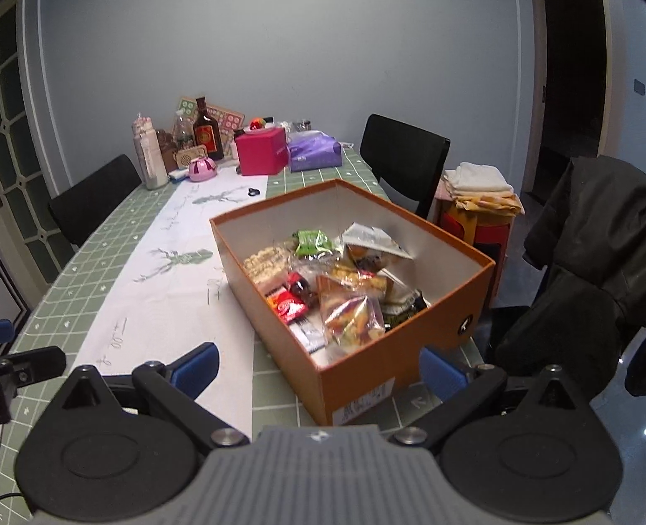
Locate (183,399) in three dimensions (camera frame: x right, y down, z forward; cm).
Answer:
(-3.5, 3.4, 6.8)

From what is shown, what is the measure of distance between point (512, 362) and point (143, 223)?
952 millimetres

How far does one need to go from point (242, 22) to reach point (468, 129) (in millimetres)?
995

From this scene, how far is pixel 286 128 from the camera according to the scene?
1.02m

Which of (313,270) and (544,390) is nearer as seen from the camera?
(544,390)

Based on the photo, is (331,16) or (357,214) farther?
(331,16)

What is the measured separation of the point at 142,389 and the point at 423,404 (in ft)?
0.94

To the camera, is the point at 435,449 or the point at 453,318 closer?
the point at 435,449

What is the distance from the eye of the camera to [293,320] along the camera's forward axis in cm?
38.5

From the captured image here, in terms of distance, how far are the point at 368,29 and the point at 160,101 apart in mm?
817

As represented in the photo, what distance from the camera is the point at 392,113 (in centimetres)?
109.5

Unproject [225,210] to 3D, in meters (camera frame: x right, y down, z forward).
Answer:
(-0.229, -0.122, 0.702)

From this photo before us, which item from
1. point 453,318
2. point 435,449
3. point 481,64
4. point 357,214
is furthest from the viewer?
point 481,64

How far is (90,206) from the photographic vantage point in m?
0.77

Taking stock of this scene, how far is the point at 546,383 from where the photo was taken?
0.223 ft

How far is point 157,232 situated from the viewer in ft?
2.15

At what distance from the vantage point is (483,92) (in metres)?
1.05

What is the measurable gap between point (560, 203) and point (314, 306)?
0.68m

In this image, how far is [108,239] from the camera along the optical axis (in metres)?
0.66

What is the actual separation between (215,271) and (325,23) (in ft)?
3.15

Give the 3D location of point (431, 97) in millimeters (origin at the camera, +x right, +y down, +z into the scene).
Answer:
(427, -655, 1061)

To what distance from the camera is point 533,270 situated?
1.56 m

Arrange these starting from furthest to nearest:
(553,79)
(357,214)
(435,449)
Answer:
1. (553,79)
2. (357,214)
3. (435,449)
